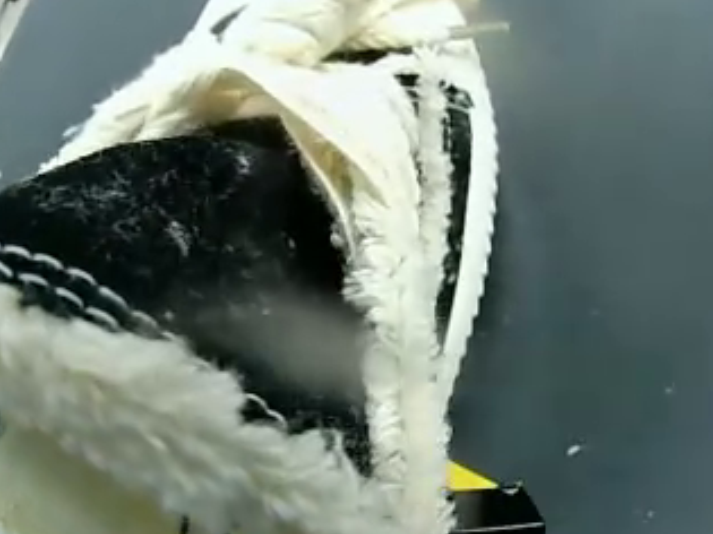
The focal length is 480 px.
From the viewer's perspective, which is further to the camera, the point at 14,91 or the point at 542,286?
the point at 14,91

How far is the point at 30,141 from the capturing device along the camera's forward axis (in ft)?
0.558

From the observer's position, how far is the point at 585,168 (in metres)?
0.150

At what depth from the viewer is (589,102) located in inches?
6.02

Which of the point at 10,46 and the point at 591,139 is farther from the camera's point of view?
the point at 10,46

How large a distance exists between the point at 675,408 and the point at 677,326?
3.0 centimetres

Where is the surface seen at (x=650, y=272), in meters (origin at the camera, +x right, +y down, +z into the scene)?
(0.102, 0.002, 0.145)

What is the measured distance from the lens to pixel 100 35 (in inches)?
6.84

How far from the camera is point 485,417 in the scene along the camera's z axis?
0.144 meters

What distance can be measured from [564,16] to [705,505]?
0.201m

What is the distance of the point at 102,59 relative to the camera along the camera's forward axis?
0.172 m

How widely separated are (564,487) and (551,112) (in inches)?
5.16

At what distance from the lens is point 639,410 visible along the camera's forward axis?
14.0 centimetres

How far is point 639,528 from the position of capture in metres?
0.134

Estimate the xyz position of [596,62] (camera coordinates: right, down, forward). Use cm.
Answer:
(9.0, -7.9, 15.4)

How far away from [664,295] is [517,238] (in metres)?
0.059

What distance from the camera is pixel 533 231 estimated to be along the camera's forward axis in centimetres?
14.9

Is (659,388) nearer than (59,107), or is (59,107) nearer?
(659,388)

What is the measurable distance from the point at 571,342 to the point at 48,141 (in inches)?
8.58

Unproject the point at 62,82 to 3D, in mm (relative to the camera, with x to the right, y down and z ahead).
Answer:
(-132, -81, 172)

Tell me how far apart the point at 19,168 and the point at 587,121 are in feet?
0.759
